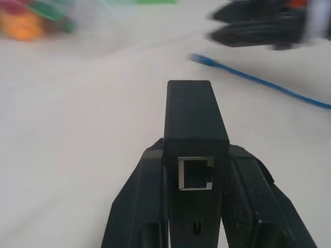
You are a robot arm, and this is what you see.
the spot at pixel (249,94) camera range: 28.6 cm.
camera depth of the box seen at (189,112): 9.0 cm.
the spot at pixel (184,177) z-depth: 7.7 cm.
